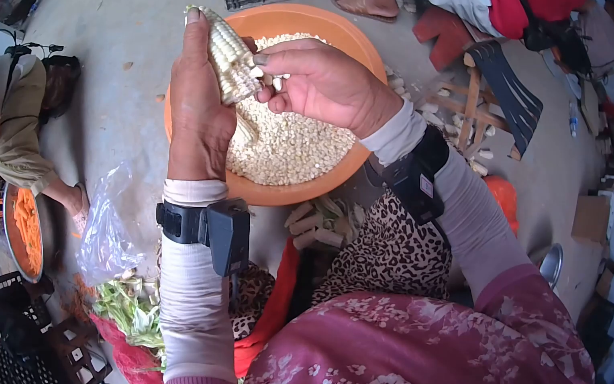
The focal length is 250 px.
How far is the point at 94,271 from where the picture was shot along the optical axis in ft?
1.828

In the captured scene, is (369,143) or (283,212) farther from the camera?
(283,212)

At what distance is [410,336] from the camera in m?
0.200

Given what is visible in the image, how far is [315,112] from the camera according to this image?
0.749 feet

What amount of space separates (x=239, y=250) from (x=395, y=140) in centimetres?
16.8

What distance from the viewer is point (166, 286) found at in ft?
0.681

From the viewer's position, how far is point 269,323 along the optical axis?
32.2cm

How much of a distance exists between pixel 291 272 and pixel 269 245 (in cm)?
28.2

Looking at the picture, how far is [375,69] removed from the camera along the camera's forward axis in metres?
0.505

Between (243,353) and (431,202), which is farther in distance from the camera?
(243,353)

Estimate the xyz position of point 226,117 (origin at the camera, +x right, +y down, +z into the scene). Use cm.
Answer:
(-7.0, -6.6, 20.3)

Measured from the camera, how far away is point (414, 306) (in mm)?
248

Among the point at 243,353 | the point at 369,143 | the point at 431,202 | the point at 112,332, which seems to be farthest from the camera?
the point at 112,332

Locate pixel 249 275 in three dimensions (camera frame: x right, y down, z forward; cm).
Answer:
(-8.9, 13.1, 36.4)

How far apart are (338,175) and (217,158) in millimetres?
377

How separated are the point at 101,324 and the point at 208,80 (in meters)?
1.188

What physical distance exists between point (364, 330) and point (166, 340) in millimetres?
212

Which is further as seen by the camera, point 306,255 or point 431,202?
point 306,255

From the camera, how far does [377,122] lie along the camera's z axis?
209mm

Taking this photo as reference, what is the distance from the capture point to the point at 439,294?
0.344 meters

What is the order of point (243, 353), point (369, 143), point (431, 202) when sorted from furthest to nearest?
point (243, 353), point (369, 143), point (431, 202)

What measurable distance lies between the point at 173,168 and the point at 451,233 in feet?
0.956

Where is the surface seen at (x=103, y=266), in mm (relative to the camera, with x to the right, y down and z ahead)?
(-643, 241, 563)
